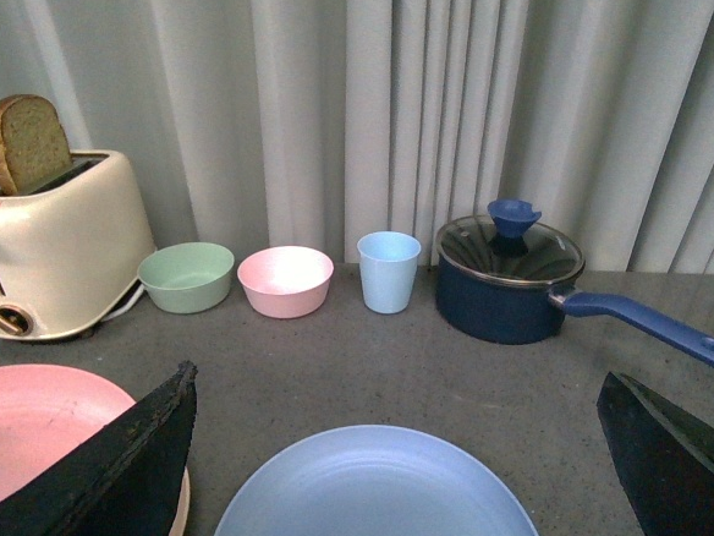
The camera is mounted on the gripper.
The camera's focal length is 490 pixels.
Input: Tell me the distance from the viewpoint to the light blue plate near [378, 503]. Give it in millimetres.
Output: 370 mm.
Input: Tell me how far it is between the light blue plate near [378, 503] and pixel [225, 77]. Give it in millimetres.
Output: 511 mm.
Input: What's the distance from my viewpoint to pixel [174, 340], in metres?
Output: 0.55 m.
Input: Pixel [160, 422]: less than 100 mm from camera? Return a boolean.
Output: True
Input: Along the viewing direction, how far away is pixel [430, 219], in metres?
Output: 0.66 m.
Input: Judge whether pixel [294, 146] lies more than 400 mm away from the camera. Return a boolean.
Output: True
